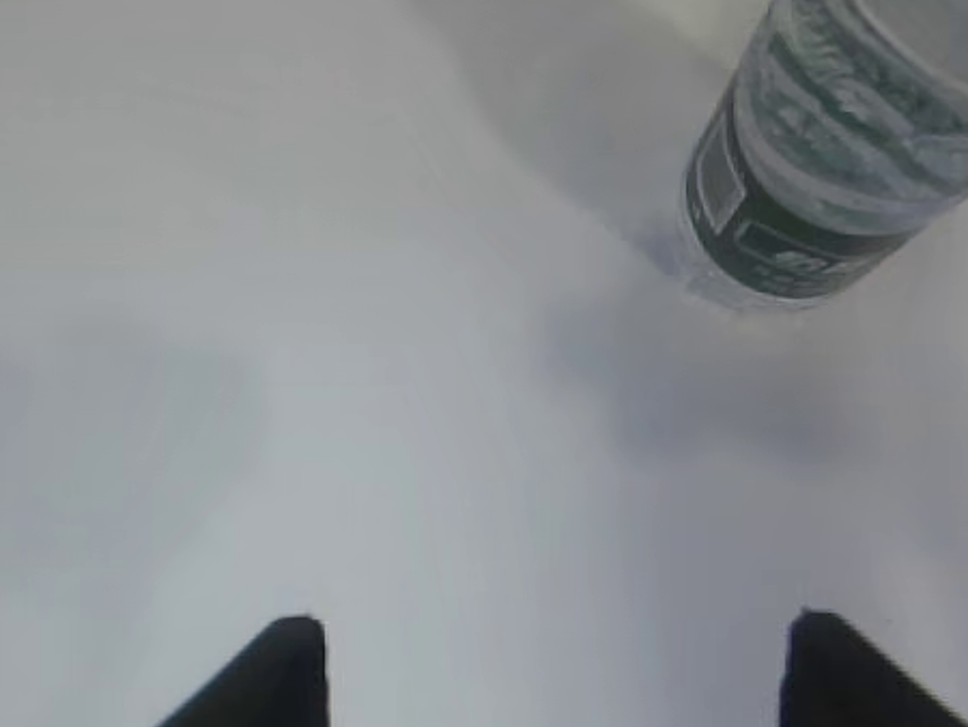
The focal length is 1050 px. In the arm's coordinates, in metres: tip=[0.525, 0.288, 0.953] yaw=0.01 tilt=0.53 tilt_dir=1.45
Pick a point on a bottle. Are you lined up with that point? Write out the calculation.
Bottle: pixel (910, 54)
Going straight down, the gripper lands at: (497, 625)
Offset right in the picture ≈ 0.063 m
Offset up in the picture ≈ 0.101 m
Picture right, in the arm's axes = (cos(yaw), sin(yaw)) = (cos(0.01), sin(0.01)) = (1.000, 0.010)
Picture up, in the arm's axes = (-sin(yaw), cos(yaw)) = (-0.010, 1.000)
Move = offset right × picture right + offset up × picture up = 0.063 × (1.000, 0.010) + 0.101 × (-0.010, 1.000) = (0.062, 0.102) m
New position = tip + move = (0.525, 0.288) + (0.062, 0.102) = (0.587, 0.390) m
Distance to move = √(0.062² + 0.102²) = 0.119 m
Lined up (within 0.02 m)? 0.119 ≥ 0.02, so no
